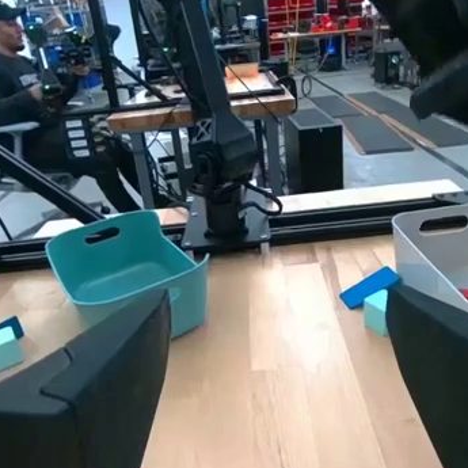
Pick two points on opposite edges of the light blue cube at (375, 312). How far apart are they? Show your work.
Physical size: about 3.8 cm
Edges: (375, 293), (375, 331)
Size in the image = 331 - 293 = 38 px
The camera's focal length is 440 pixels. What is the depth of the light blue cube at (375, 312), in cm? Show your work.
Distance = focal length * physical size / size in the image = 440 * 3.8 / 38 = 44.0 cm
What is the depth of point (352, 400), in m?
0.368
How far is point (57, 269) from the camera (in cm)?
50.2
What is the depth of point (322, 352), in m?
0.424
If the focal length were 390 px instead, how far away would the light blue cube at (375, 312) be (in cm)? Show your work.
Distance = focal length * physical size / size in the image = 390 * 3.8 / 38 = 39.0 cm
